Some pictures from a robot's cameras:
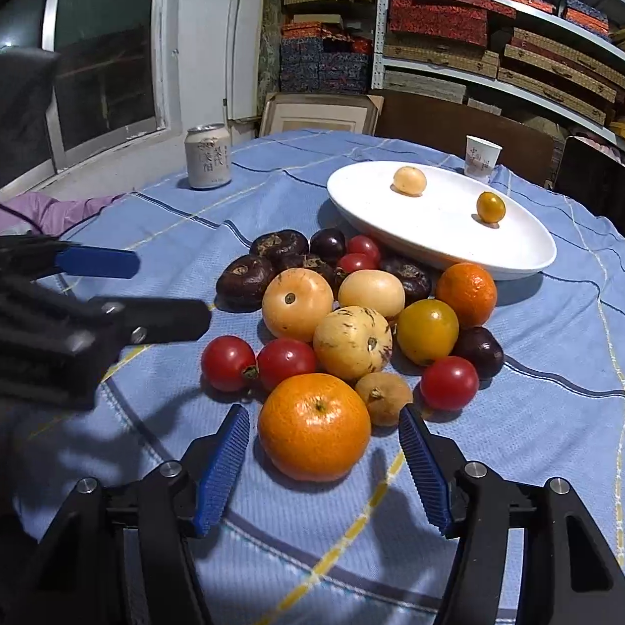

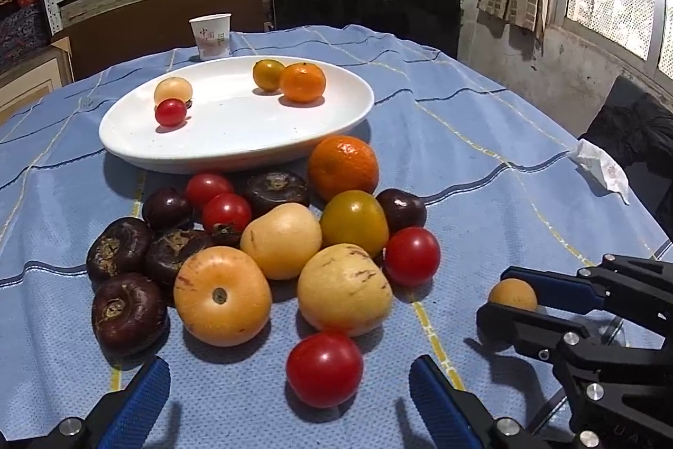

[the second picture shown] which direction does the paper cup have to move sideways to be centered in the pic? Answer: right
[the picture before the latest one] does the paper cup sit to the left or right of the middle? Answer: right
